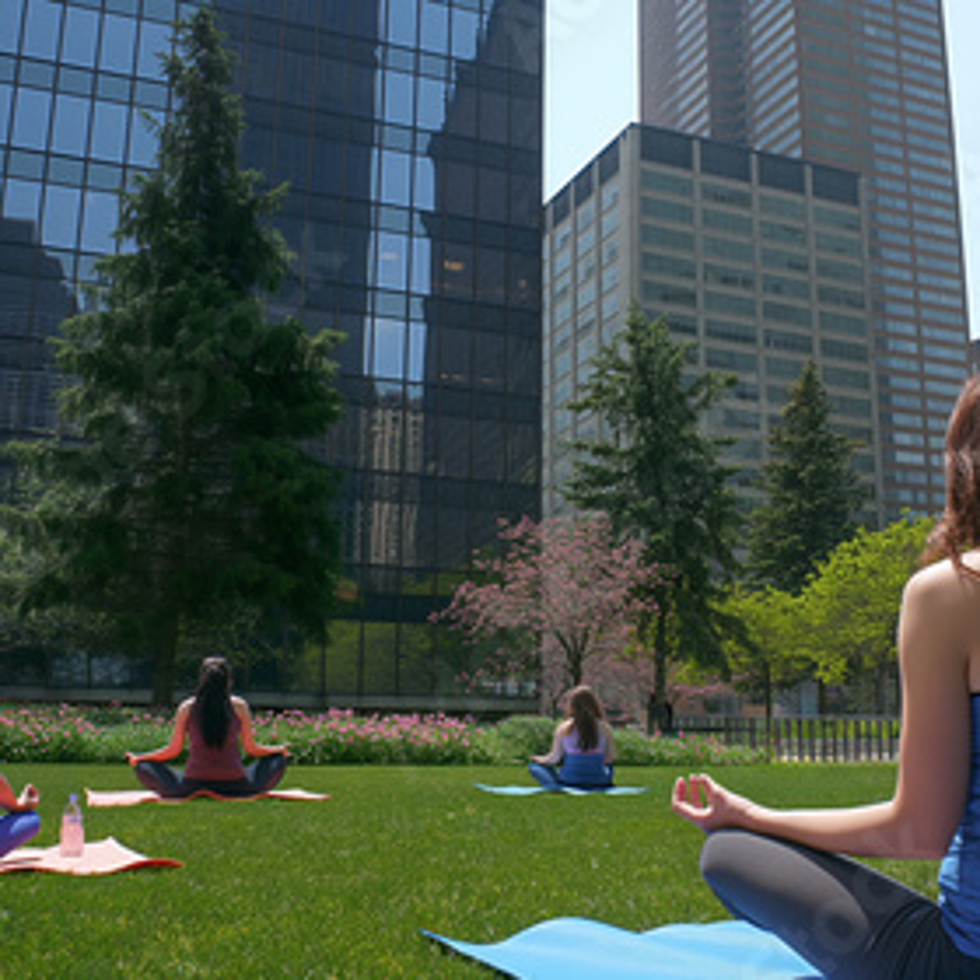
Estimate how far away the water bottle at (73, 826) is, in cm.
591.2
